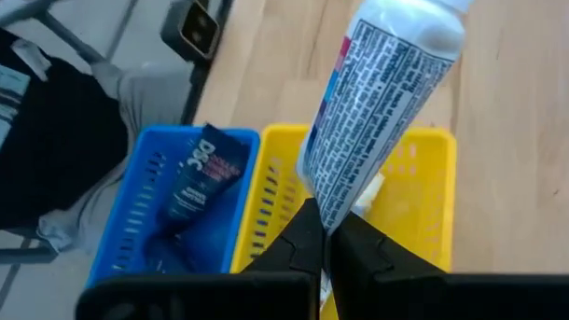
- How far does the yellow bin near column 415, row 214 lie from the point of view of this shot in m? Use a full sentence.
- From where the picture was taken, the yellow bin near column 415, row 214 is about 0.196 metres away.
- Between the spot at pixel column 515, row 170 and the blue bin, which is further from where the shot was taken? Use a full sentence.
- Between the blue bin and the spot at pixel column 515, row 170, the greater distance from the camera belongs to the blue bin.
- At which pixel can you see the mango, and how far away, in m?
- I can't spot any mango.
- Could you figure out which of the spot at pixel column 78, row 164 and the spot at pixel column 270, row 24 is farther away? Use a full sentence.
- Seen from the camera, of the spot at pixel column 78, row 164 and the spot at pixel column 270, row 24 the further one is the spot at pixel column 78, row 164.
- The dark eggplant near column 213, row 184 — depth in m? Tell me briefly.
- I can't find the dark eggplant in this picture.
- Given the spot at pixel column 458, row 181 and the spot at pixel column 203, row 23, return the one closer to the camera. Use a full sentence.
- Weighing the spot at pixel column 458, row 181 against the spot at pixel column 203, row 23 for camera distance, the nearer is the spot at pixel column 458, row 181.
